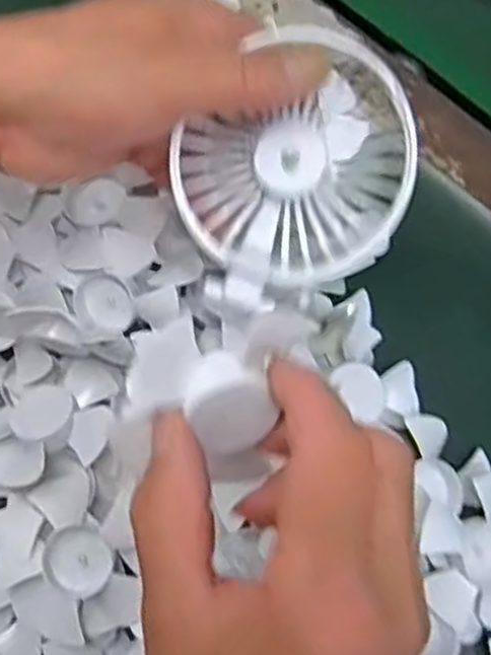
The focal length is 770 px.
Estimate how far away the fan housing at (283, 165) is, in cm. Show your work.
Endpoints: (294, 23), (292, 289)
Real size ≈ 10.3 cm
Size in pixels = √((294 − 292)² + (289 − 23)²) = 266 px
Depth = focal length × real size / size in pixels = 770 × 10.3 / 266 = 29.8 cm
